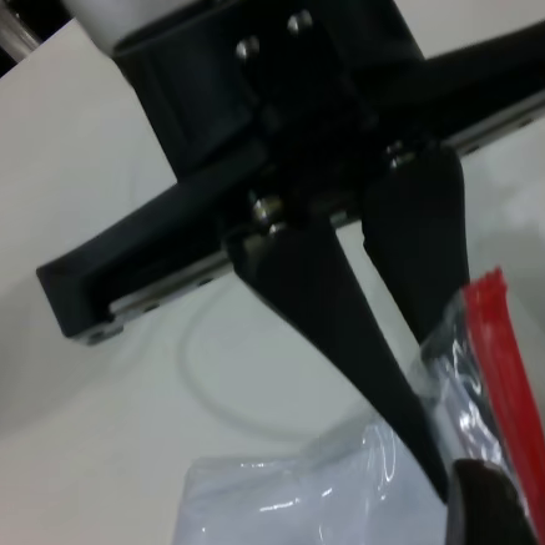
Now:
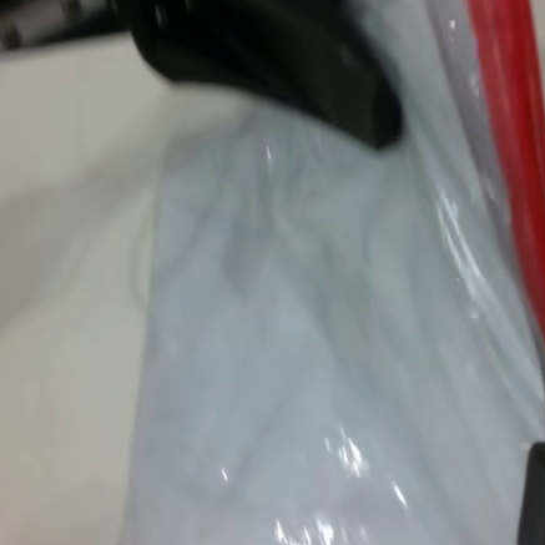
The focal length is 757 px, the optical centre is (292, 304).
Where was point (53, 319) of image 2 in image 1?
[135, 387]
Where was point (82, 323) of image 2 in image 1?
[167, 395]
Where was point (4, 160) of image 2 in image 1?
[89, 215]
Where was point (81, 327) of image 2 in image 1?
[166, 398]
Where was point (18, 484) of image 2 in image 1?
out of view
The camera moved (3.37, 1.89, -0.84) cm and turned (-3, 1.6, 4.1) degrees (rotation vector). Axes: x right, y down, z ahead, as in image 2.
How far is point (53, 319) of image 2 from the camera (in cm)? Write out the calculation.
In image 1: (135, 387)
Lens distortion: small
Corrected for the turn = (135, 387) rotated by (3, -1.6, -4.1) degrees = (119, 359)
Shift in x = 119 − 53 = 66 px
Pixels from centre = 119 − 292 = -173 px
Depth = (focal length × move right − pixels from centre × move ahead) / shift = (757 × 3.37 − (-173) × (-0.84)) / 66 = (2551.09 − 145.32) / 66 = 2405.77 / 66 = 36.5 cm
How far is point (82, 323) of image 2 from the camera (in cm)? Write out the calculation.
In image 1: (167, 395)
Lens distortion: small
Corrected for the turn = (167, 395) rotated by (3, -1.6, -4.1) degrees = (151, 365)
Shift in x = 151 − 82 = 69 px
Pixels from centre = 151 − 292 = -141 px
Depth = (focal length × move right − pixels from centre × move ahead) / shift = (757 × 3.37 − (-141) × (-0.84)) / 69 = (2551.09 − 118.44) / 69 = 2432.65 / 69 = 35.3 cm
